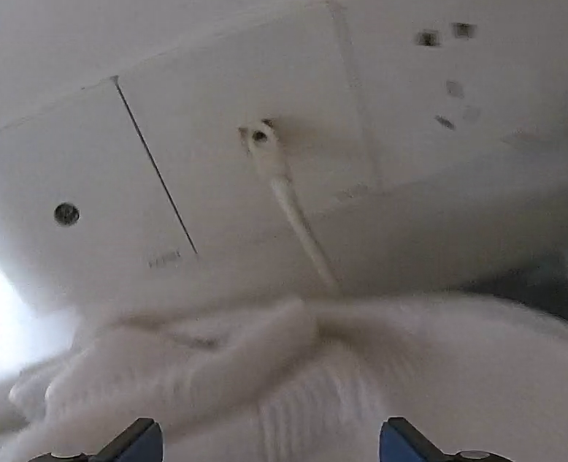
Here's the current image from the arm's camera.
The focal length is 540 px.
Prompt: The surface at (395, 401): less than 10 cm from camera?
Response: no

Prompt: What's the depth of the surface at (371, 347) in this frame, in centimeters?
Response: 22.8 cm

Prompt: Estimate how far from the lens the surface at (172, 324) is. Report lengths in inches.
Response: 10.3 in

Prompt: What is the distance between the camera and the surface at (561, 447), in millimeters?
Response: 172 mm

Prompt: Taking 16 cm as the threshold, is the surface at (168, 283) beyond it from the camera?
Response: yes

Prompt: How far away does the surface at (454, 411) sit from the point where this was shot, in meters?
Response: 0.199 m

